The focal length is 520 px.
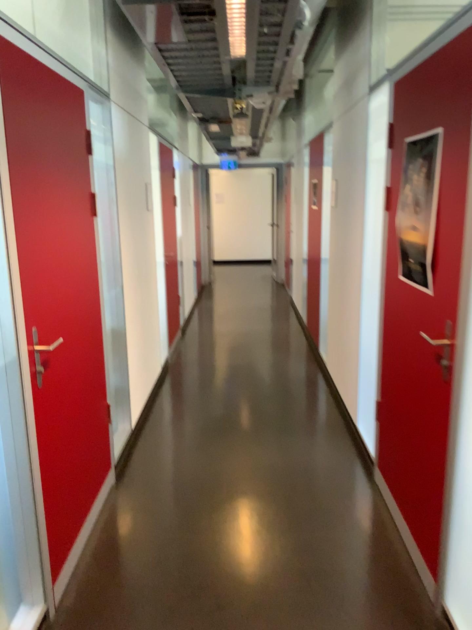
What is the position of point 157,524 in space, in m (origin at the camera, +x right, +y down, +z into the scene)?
(-0.38, 1.06, 2.55)

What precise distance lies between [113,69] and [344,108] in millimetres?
1576

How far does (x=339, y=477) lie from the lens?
296cm

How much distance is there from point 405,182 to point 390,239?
0.83 ft

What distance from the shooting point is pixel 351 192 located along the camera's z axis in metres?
3.49

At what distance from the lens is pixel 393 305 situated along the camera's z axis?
94.7 inches

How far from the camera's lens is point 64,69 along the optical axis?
223 cm

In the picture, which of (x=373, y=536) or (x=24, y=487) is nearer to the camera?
(x=24, y=487)

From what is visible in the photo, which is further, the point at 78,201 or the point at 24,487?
the point at 78,201

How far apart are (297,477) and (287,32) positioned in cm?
238

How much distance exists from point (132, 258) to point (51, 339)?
174 cm

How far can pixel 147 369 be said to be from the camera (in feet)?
13.6

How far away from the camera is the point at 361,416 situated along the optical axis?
317 centimetres

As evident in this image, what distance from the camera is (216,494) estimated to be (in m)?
2.80

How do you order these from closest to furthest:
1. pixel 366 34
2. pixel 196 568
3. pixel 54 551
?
pixel 54 551 → pixel 196 568 → pixel 366 34

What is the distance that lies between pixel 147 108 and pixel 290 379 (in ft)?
8.25

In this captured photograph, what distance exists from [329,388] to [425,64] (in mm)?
2750

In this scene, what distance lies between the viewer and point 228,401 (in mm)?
4062

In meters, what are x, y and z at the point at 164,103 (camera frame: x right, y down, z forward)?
(-0.66, -1.93, 4.91)

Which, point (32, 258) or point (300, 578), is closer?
point (32, 258)

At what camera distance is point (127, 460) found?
10.4 ft

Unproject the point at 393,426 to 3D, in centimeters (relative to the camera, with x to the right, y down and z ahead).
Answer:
(75, 56, 246)

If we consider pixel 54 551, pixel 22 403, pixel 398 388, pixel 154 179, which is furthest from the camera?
pixel 154 179
